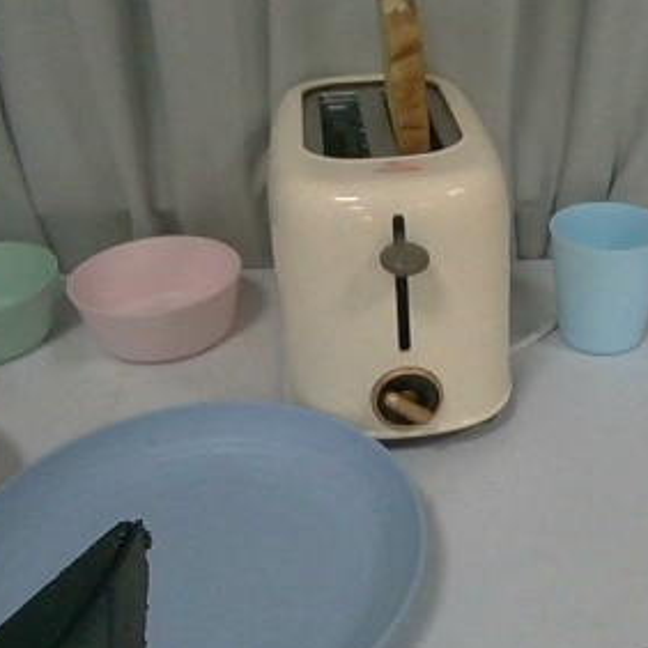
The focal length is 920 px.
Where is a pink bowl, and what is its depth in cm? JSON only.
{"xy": [175, 281], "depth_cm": 68.4}
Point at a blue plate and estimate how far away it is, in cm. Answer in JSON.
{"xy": [283, 518], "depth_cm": 47.9}
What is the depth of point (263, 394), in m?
0.593
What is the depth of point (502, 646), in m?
0.412
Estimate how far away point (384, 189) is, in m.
0.462
